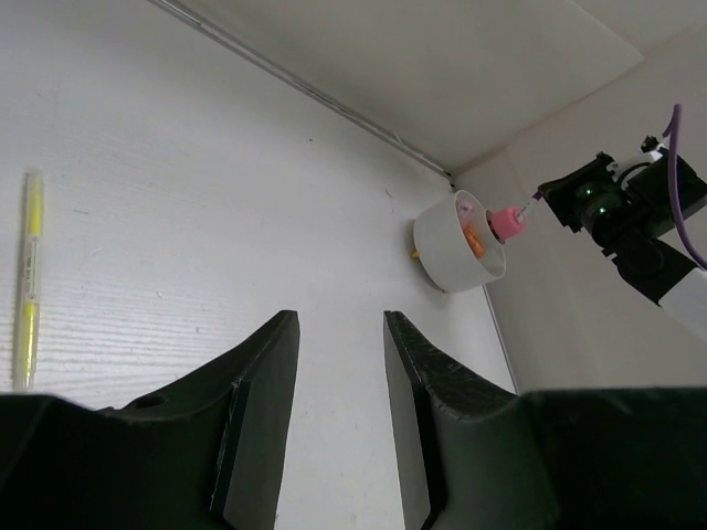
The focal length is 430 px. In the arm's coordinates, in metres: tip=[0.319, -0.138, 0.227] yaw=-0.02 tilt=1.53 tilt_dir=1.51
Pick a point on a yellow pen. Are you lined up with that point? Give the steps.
Yellow pen: pixel (28, 311)
Where the gripper would land if it went straight down: (100, 436)
Offset right in the picture ≈ -0.065 m
Offset up in the picture ≈ 0.063 m
Picture right, in the arm's axes = (cos(yaw), sin(yaw)) = (cos(-0.02), sin(-0.02)) = (1.000, -0.020)
Picture up, in the arm's axes = (-sin(yaw), cos(yaw)) = (0.020, 1.000)
Move = offset right * picture right + offset up * picture up = -0.065 * (1.000, -0.020) + 0.063 * (0.020, 1.000) = (-0.064, 0.064) m
Target = tip + move = (0.319, -0.138) + (-0.064, 0.064) = (0.255, -0.074) m
Distance to move = sqrt((-0.064)^2 + 0.064^2) = 0.091 m
Lined up (within 0.02 m)? 0.091 >= 0.02, so no
